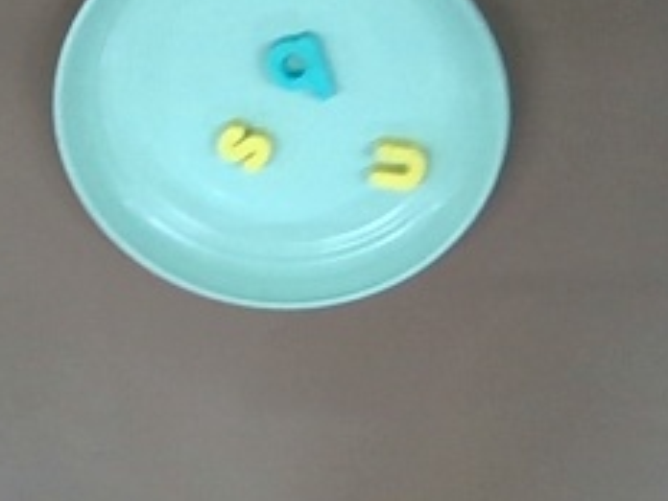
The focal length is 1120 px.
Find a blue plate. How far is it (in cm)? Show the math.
Pixel: (280, 87)
Opposite edges: (56, 107), (508, 107)
Size in pixels = 508 - 56 = 452 px
Actual size ~ 19.7 cm
Distance = focal length * actual size / size in pixels = 1120 * 19.7 / 452 = 48.8 cm
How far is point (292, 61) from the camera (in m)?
0.495
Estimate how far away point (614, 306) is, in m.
0.554
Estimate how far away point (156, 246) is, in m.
0.538
